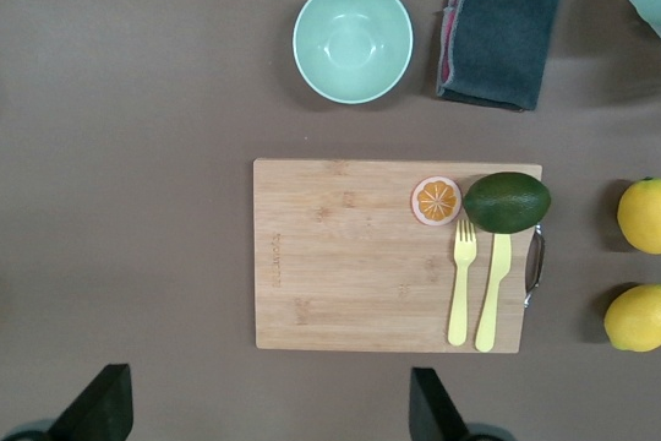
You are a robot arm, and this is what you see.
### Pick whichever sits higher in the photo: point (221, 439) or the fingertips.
The fingertips.

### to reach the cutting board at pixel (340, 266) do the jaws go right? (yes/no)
Yes.

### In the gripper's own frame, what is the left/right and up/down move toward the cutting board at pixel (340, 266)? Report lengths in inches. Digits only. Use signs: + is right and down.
(2.2, 2.3)

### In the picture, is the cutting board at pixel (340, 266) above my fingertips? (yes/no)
Yes.

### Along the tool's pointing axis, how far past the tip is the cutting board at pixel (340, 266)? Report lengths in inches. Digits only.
15.7

